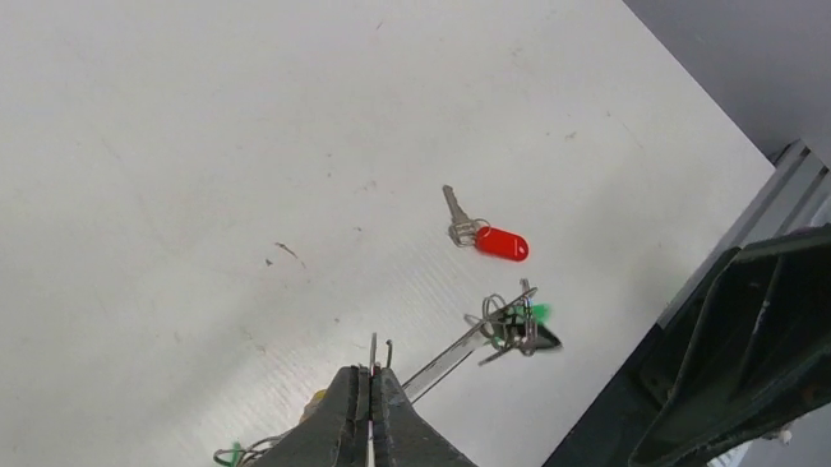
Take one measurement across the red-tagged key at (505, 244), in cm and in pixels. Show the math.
True size ~ 4.3 cm
Opposite edges: (476, 236), (527, 251)
Apparent size = sqrt((527 - 476)**2 + (251 - 236)**2) = 53 px
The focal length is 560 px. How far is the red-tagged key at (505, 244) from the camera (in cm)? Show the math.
Depth = focal length * true size / apparent size = 560 * 4.3 / 53 = 45.4 cm
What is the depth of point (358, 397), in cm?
11.8
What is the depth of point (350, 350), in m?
0.36
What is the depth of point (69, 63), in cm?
36.4
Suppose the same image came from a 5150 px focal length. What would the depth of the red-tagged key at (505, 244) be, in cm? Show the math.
Depth = focal length * true size / apparent size = 5150 * 4.3 / 53 = 417.8 cm
